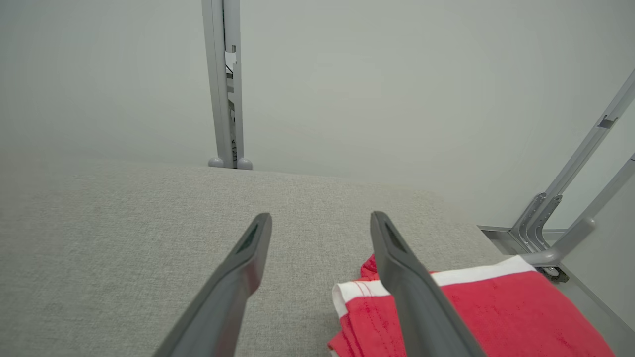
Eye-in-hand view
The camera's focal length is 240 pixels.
Seen from the camera, of the point at (400, 70) and the point at (103, 234) the further one is the point at (400, 70).
Given the point at (280, 33) and the point at (450, 322), the farther one from the lens is the point at (280, 33).
The picture puts the point at (212, 239) at a depth of 238 mm.
